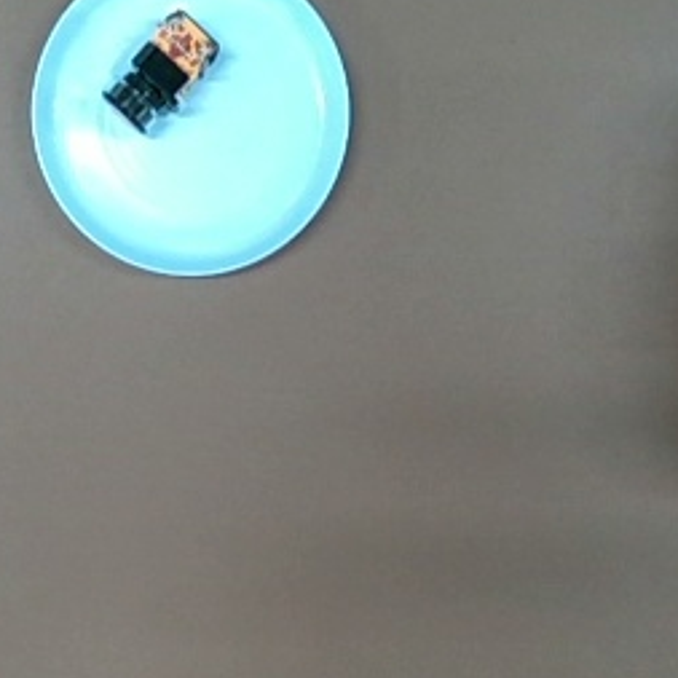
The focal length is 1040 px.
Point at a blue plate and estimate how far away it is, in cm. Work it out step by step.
Position in the image: (229, 175)
Edges: (33, 112), (349, 112)
Apparent span = 349 - 33 = 316 px
Physical span ≈ 18.5 cm
Depth = focal length * physical span / apparent span = 1040 * 18.5 / 316 = 60.9 cm
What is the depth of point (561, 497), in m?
0.660
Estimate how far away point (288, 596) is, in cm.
66.9
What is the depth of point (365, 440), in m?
0.654
